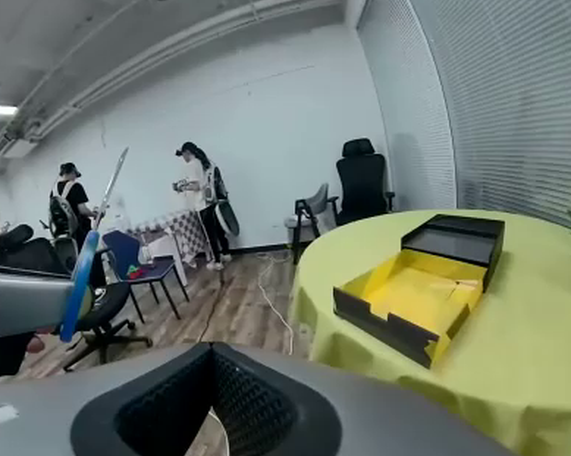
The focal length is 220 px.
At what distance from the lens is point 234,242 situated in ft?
9.820

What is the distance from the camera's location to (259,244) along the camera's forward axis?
298.1 cm

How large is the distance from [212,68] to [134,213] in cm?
247.3

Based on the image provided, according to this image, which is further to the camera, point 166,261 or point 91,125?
point 91,125

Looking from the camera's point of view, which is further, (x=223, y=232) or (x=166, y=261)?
(x=223, y=232)

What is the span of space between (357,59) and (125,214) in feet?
12.908

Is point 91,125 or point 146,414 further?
point 91,125

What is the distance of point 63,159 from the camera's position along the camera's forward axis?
2769 mm

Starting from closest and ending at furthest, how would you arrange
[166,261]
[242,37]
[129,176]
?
1. [166,261]
2. [242,37]
3. [129,176]

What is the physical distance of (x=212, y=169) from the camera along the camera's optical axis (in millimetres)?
2451

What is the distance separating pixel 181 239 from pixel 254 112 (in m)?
1.793

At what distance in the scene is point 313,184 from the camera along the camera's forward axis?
273.5cm

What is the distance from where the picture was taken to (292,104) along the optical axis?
2515 mm

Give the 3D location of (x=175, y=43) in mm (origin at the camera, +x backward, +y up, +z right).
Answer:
(-1911, 2192, -1106)

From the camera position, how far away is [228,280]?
7.455 ft

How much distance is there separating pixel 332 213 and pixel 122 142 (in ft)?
10.598

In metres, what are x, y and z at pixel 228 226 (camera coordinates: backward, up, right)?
(-2.619, 0.018, -0.681)

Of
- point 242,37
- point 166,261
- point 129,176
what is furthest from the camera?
point 129,176

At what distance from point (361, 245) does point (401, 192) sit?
1.824 meters

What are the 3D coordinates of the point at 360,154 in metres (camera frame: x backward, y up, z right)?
(-2.476, 0.794, 0.848)

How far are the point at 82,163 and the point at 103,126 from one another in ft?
2.921

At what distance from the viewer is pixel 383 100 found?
2.147 metres

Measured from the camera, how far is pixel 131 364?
2.58 inches
